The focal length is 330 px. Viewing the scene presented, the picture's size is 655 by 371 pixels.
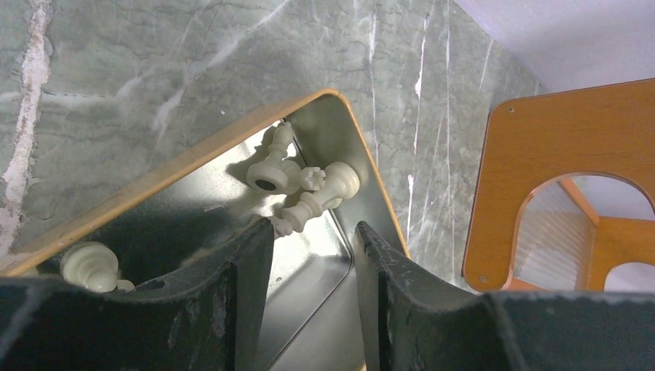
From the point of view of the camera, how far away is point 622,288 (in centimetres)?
63.5

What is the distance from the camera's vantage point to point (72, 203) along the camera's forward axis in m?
0.118

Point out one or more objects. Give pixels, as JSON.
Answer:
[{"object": "gold box", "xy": [193, 152]}]

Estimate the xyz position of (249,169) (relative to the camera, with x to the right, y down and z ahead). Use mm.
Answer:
(-35, -8, 153)

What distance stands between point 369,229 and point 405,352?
7.0cm

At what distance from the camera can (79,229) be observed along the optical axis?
0.081 meters

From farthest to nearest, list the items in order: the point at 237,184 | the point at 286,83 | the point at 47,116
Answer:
1. the point at 286,83
2. the point at 237,184
3. the point at 47,116

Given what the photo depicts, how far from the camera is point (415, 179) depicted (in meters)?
0.259

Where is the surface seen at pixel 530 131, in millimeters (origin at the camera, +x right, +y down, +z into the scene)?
(190, -53, 309)

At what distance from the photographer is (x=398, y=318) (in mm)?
66

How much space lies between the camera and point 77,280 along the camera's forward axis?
0.357 feet

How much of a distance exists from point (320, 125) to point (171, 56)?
70mm

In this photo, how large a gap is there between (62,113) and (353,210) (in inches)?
5.23

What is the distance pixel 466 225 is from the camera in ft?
1.047

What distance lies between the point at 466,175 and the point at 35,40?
311 millimetres

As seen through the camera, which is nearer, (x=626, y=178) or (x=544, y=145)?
(x=626, y=178)

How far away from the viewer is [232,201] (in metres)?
0.155

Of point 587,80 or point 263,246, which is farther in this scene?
point 587,80
